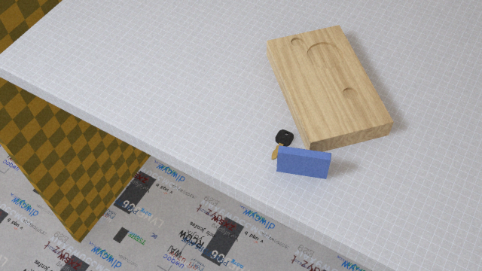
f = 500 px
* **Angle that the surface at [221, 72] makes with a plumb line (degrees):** 90°
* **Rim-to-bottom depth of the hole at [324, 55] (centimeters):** 0.4 cm
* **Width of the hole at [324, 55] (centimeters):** 4.3 cm
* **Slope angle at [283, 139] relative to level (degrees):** 1°
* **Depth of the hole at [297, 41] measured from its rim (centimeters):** 0.4 cm
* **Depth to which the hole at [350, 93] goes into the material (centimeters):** 0.3 cm
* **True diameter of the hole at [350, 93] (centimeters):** 1.7 cm
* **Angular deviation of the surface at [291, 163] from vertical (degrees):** 0°
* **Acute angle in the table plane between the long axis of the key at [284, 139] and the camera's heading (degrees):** 30°
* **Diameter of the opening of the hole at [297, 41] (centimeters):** 1.5 cm
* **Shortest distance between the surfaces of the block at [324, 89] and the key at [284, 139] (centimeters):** 0.8 cm
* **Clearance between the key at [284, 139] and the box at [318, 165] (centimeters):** 0.8 cm
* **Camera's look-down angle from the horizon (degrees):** 56°
